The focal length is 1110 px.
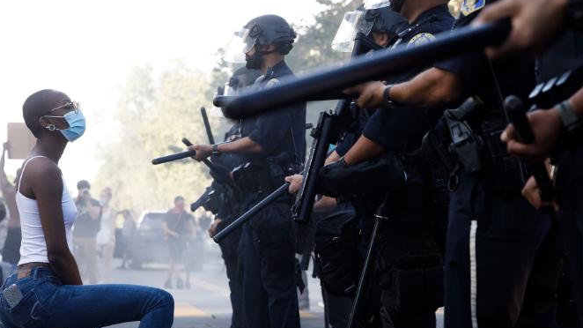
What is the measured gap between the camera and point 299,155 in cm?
750

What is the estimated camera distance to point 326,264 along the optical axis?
5214mm

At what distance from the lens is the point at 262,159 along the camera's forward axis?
24.4 ft

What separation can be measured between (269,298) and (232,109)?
5078 mm

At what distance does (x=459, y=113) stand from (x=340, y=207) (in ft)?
14.7

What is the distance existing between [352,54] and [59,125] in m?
1.57

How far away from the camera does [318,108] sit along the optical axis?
36.0m

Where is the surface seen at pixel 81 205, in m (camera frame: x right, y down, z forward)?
(-4.04, 0.79, 21.51)

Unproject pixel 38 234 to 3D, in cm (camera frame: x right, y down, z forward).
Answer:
(-119, 33, 526)

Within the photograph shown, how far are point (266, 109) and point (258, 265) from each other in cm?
528

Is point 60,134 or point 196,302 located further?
point 196,302

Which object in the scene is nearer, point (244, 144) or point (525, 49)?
point (525, 49)

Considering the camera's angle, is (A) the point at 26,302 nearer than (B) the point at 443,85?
No

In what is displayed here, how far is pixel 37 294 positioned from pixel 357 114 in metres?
1.69

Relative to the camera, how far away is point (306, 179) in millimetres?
5086

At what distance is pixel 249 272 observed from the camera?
23.5 ft

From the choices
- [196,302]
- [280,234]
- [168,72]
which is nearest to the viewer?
[280,234]

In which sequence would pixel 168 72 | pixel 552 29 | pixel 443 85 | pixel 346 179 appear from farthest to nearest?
pixel 168 72, pixel 346 179, pixel 443 85, pixel 552 29

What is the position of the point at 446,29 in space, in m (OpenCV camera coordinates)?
(0.61, -0.53, 4.40)

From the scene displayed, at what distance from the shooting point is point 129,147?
257 ft

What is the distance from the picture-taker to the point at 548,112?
2569 mm

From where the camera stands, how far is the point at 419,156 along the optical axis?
180 inches

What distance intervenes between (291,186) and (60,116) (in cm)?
119
